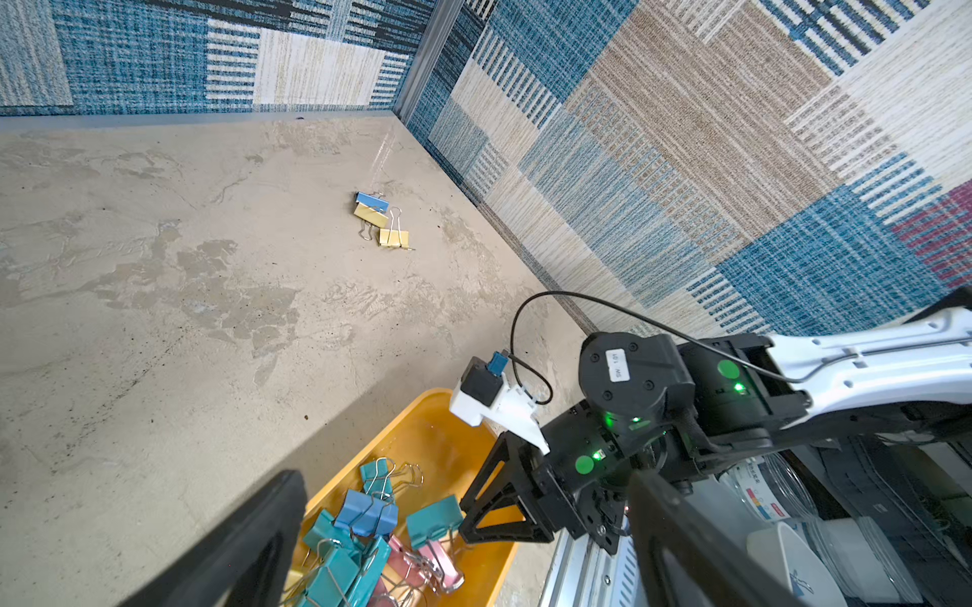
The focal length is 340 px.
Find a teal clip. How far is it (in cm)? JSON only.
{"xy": [437, 519], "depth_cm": 31.4}
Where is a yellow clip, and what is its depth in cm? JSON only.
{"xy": [379, 220], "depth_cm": 53.3}
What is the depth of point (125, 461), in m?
0.26
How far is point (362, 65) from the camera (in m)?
0.64
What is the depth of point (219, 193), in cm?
41.9
